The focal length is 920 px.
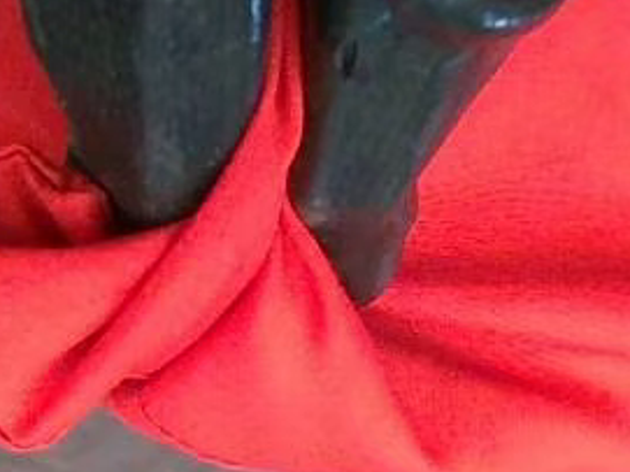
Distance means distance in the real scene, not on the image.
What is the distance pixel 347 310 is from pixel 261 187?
0.054 ft

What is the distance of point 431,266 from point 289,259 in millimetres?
44

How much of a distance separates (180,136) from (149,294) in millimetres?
15

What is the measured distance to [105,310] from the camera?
0.073m

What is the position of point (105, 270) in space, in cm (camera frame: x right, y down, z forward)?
(-1.7, 0.3, 7.1)

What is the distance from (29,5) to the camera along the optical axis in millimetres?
60

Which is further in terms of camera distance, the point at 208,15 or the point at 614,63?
the point at 614,63

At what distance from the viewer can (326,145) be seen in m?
0.068

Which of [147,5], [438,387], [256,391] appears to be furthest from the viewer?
[438,387]

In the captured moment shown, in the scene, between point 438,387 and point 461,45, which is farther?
point 438,387

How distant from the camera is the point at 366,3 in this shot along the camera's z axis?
6.0cm

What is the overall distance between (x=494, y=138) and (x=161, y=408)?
0.059m

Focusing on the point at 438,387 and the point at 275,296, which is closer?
the point at 275,296

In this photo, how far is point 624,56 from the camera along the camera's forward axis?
0.129 metres

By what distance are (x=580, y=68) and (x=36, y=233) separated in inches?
3.14

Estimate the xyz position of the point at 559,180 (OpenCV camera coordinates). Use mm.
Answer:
(32, -7, 125)

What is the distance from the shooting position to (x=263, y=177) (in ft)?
0.223

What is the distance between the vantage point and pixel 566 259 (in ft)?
0.412

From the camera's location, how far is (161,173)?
65 millimetres

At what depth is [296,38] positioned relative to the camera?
0.216 feet

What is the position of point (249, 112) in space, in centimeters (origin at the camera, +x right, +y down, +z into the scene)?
(-0.5, -0.8, 6.4)

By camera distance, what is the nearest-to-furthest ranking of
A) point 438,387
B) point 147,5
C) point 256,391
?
point 147,5, point 256,391, point 438,387

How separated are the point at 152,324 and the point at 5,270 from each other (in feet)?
0.041
